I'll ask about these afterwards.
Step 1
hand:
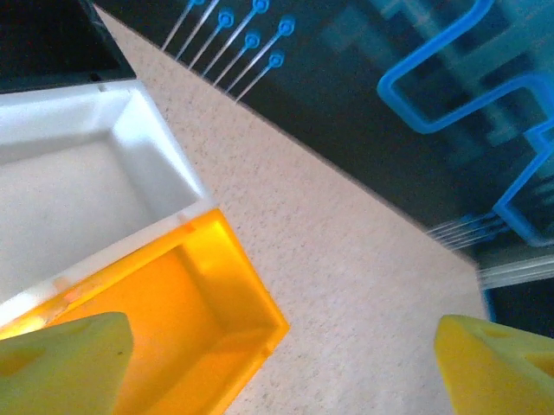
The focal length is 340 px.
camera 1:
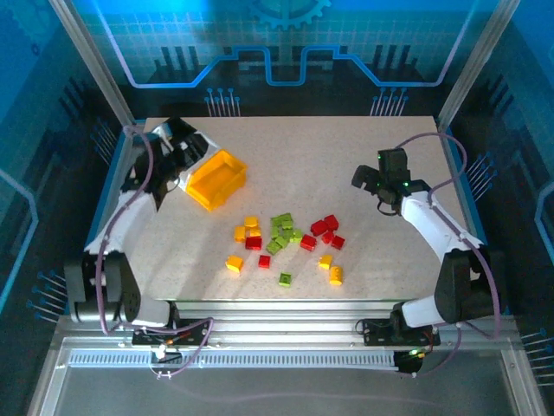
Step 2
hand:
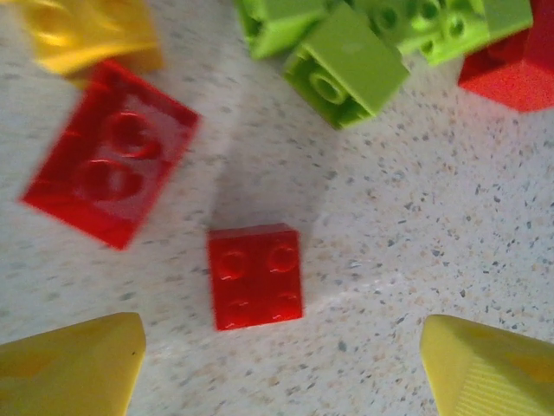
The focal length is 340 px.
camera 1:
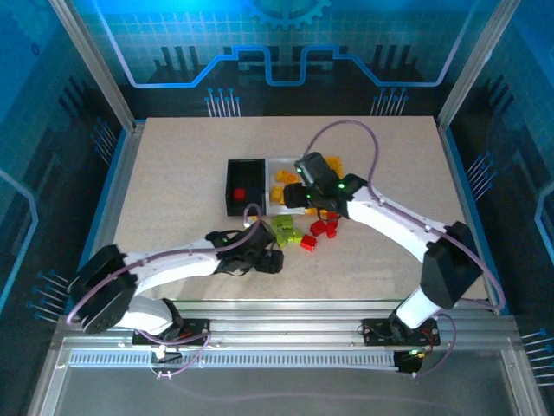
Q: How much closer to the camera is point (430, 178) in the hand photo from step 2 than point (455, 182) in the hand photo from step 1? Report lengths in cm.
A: 43.2 cm
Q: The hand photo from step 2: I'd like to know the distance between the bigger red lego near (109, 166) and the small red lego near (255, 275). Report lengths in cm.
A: ~5.6 cm
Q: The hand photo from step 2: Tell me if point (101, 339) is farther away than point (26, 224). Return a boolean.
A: false
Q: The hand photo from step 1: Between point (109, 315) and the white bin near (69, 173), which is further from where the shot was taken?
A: the white bin near (69, 173)
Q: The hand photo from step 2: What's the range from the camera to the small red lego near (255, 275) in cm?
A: ~11.0 cm
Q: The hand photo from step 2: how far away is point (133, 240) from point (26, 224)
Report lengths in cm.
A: ~3.5 cm
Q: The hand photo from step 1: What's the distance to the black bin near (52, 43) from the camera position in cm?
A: ~29.4 cm
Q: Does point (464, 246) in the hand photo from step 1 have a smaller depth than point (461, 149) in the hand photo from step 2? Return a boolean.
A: false
